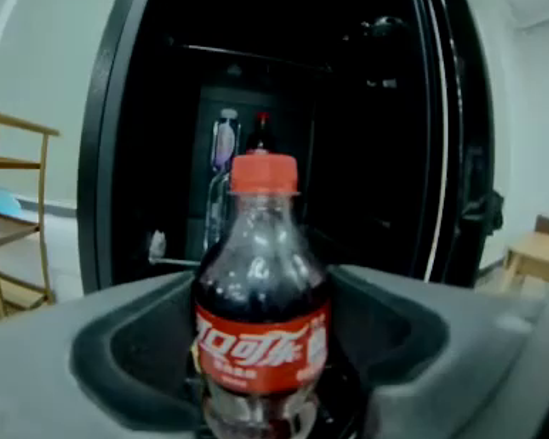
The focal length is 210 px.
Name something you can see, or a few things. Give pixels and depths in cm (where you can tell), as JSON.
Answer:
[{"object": "bottle", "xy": [260, 296], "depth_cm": 7.8}, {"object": "open black fridge", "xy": [289, 76]}]

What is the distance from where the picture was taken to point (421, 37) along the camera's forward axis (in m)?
0.178

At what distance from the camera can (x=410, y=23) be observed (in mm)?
182

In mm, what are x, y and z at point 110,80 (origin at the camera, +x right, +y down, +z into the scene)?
(-139, -111, 124)

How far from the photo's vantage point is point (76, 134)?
61.6cm

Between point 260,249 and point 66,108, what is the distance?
1068mm

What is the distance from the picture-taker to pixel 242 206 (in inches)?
3.48

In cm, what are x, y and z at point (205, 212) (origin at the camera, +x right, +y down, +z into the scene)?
(-15.0, -1.2, 45.8)

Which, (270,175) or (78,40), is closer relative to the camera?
(270,175)

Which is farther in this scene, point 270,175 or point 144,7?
point 144,7

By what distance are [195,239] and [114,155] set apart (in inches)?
13.37

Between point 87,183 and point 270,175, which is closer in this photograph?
point 270,175

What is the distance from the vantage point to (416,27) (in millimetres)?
179

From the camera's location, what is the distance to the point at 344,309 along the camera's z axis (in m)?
0.092

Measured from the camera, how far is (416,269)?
0.243m

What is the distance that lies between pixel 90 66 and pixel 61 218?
69.6cm

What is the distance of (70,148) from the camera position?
0.624 metres
